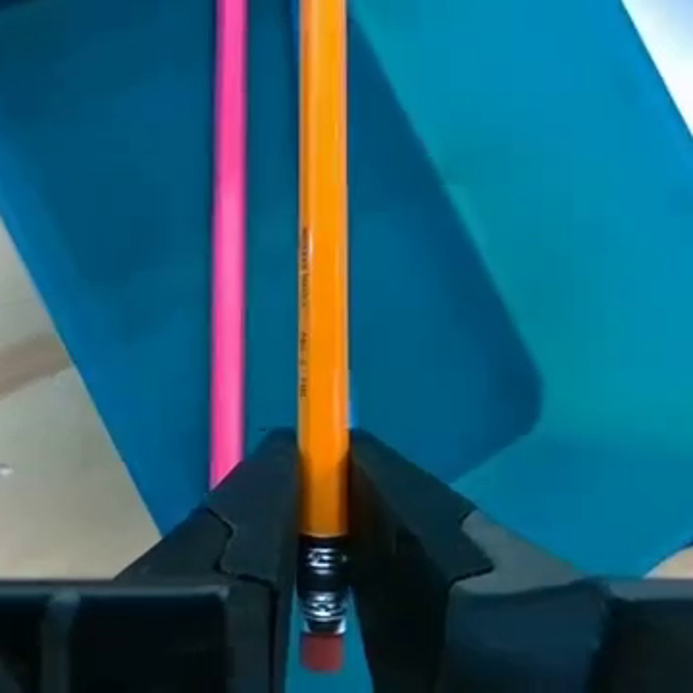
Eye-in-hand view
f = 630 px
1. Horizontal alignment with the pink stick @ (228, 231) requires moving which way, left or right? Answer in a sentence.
Relative to my fingers, the pink stick @ (228, 231) is on my left.
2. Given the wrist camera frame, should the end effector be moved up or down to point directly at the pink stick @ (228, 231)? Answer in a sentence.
In the wrist camera image, pointing straight at the pink stick @ (228, 231) requires the gripper to move up.
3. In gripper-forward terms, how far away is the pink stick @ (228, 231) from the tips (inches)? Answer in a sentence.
The along-axis distance from the fingertips to the pink stick @ (228, 231) works out to 2.8 inches.
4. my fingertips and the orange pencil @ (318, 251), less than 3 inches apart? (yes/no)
yes
